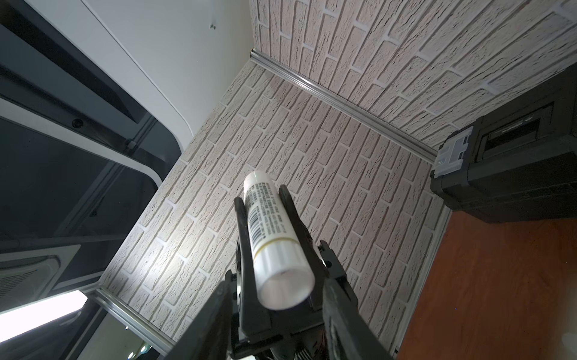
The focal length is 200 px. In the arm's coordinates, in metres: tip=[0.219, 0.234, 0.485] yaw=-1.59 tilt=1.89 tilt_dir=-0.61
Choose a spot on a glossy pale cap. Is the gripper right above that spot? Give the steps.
Glossy pale cap: pixel (285, 280)
Spot straight below the gripper: (284, 295)
Gap right in the image ≈ 0.007 m
Gap up in the image ≈ -0.011 m (as if seen from straight overhead; perspective puts the point's pixel above the landing spot)
Image right, in the arm's axes = (cos(yaw), sin(yaw)) = (cos(-1.59), sin(-1.59)) = (-0.019, -1.000)
Image up, in the arm's axes = (-sin(yaw), cos(yaw)) = (1.000, -0.019)
Move = gap right × image right + gap up × image up = 0.007 × (-0.019, -1.000) + (-0.011) × (1.000, -0.019) = (-0.011, -0.007) m
Goal = tip + move = (0.219, 0.234) + (-0.011, -0.007) = (0.208, 0.227) m
Distance to move = √((-0.011)² + (-0.007)²) = 0.013 m
Lined up (within 0.02 m)? 0.013 < 0.02, so yes
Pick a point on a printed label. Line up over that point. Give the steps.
Printed label: pixel (265, 215)
Spot straight below the gripper: (284, 295)
Gap right in the image ≈ 0.025 m (as if seen from straight overhead; perspective puts the point's pixel left of the landing spot)
Gap up in the image ≈ 0.011 m
Image right, in the arm's axes = (cos(yaw), sin(yaw)) = (cos(-1.59), sin(-1.59)) = (-0.019, -1.000)
Image up, in the arm's axes = (-sin(yaw), cos(yaw)) = (1.000, -0.019)
Move = gap right × image right + gap up × image up = 0.025 × (-0.019, -1.000) + 0.011 × (1.000, -0.019) = (0.011, -0.025) m
Goal = tip + move = (0.219, 0.234) + (0.011, -0.025) = (0.230, 0.209) m
Distance to move = √(0.011² + (-0.025)²) = 0.027 m
Already lined up (within 0.02 m)? 0.027 ≥ 0.02, so no
